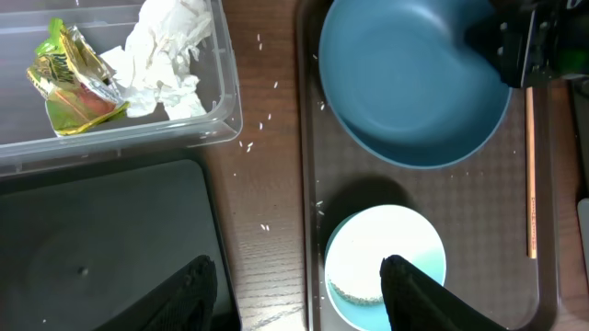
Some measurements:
<question>Turn this picture upside down. Is the snack wrapper located at <68, 74> then on the left or right of the chopstick located at <530, 141>?</question>
<answer>right</answer>
<question>If one sentence says the brown serving tray located at <467, 196> is not left of centre and another says the brown serving tray located at <467, 196> is not right of centre, which sentence is wrong, the first or the second?</question>
<answer>the second</answer>
<question>If the robot finishes with the chopstick located at <530, 141> and moves on to the snack wrapper located at <68, 74>, is its sideways motion in the image to the right or left?</question>
<answer>left</answer>
<question>Suppose a robot must pull the brown serving tray located at <467, 196>, not push it, so it ends up further off-centre in the image. Which side of the brown serving tray located at <467, 196> should the gripper hold, left or right?</question>
<answer>right</answer>
